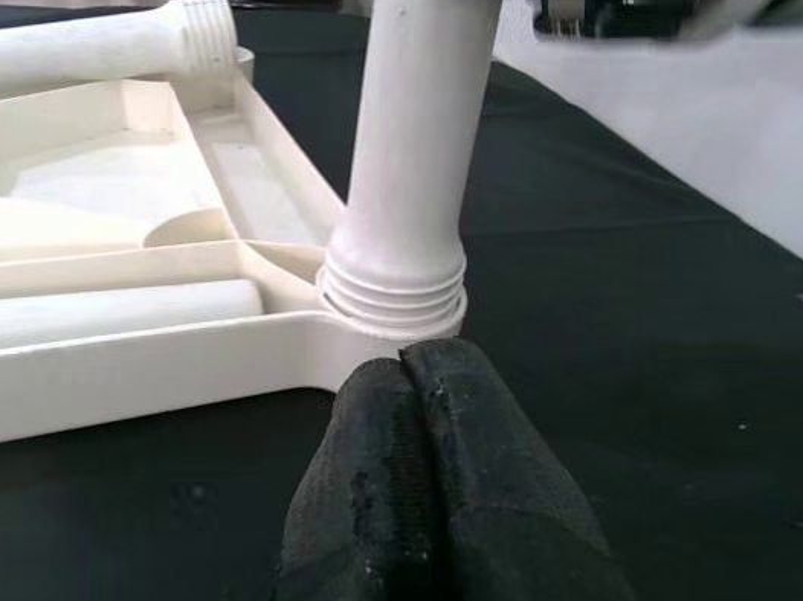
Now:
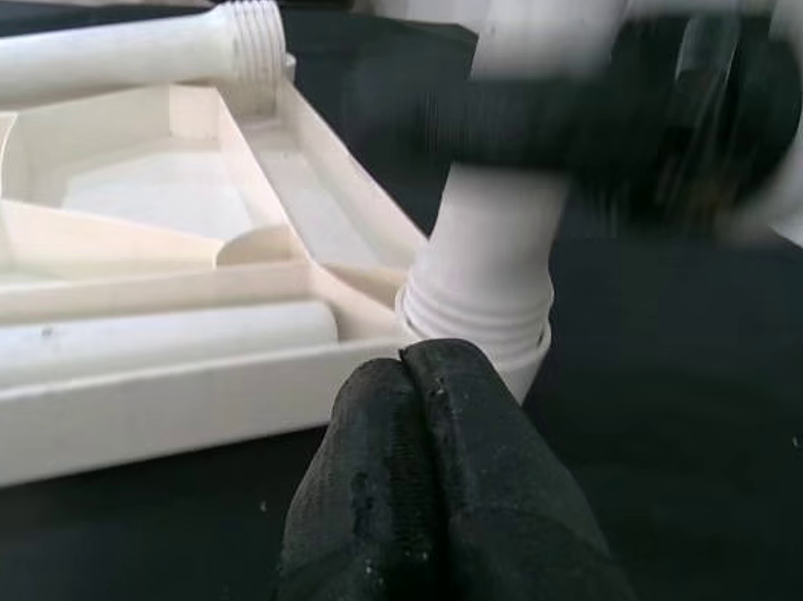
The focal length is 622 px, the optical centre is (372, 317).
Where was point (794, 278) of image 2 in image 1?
[752, 266]
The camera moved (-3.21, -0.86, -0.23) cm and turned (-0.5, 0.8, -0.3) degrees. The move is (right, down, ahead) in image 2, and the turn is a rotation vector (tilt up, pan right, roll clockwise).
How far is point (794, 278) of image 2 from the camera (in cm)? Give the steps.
In image 1: (752, 266)
Lens distortion: small
With the camera's turn undone = (752, 266) rotated by (0.5, -0.8, 0.3) degrees = (741, 263)
Parallax in x = 741 - 794 = -53 px
Pixels from centre = 741 - 372 = 369 px
Depth = (focal length × move right - pixels from centre × move ahead) / parallax = (622 × (-3.21) - 369 × (-0.23)) / (-53) = (-1996.62 - (-84.87)) / (-53) = -1911.75 / (-53) = 36.1 cm
